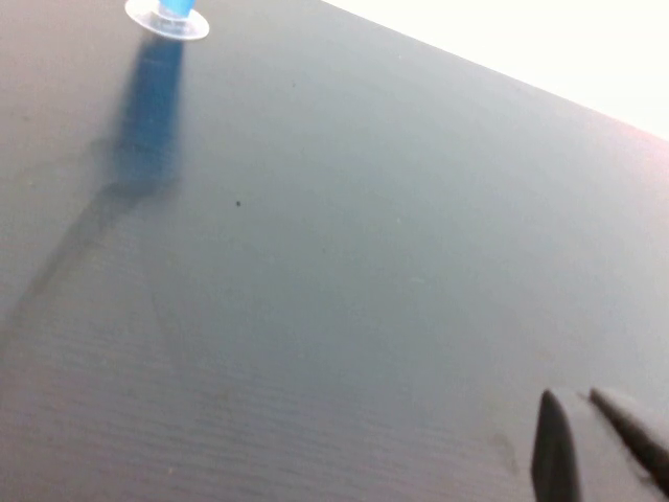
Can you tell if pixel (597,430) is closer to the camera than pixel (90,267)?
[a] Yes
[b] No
[a] Yes
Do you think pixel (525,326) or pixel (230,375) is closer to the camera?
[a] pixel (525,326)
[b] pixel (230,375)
[b] pixel (230,375)
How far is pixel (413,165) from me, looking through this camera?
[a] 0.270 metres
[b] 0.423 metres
[b] 0.423 metres
